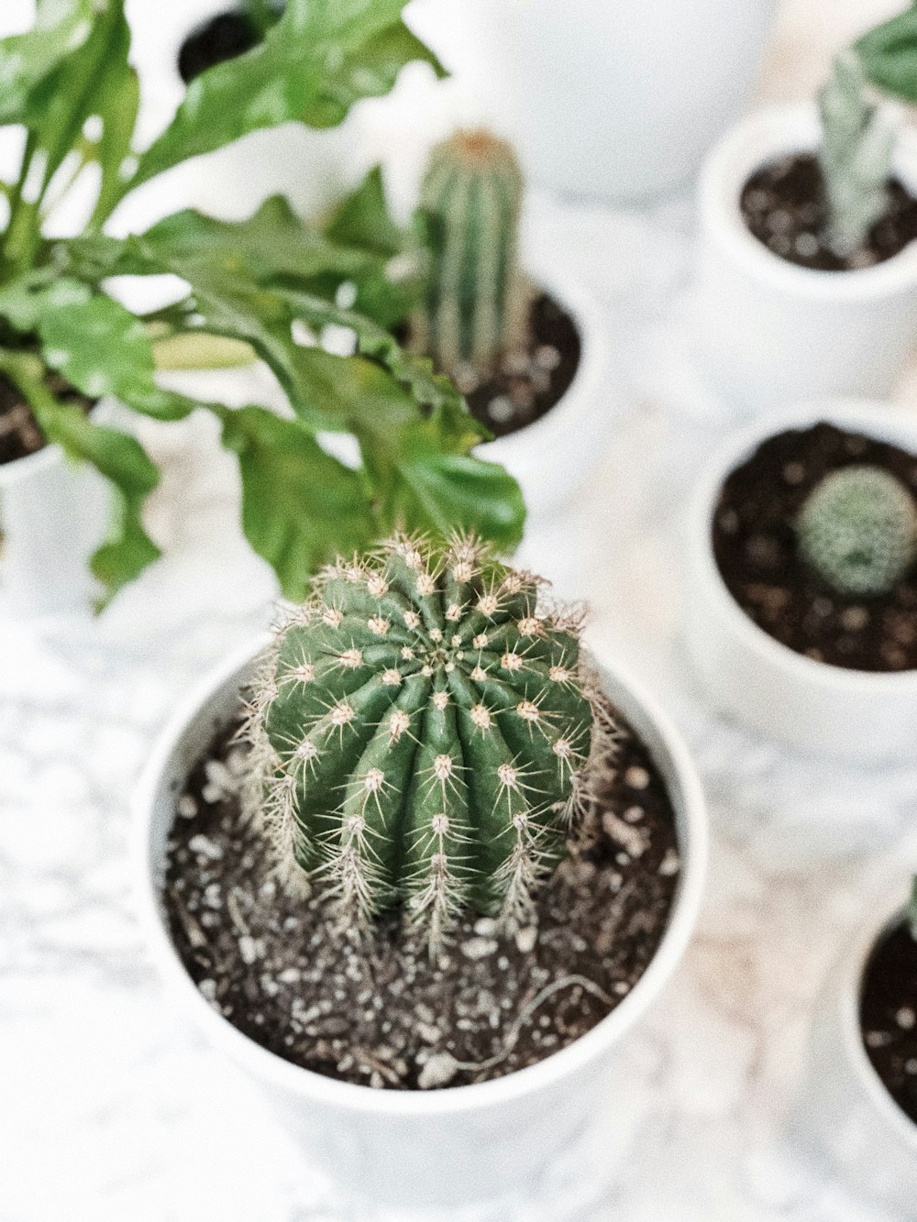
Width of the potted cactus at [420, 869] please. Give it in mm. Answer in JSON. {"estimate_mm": 139}
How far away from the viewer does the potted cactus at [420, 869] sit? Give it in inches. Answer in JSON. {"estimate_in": 17.8}
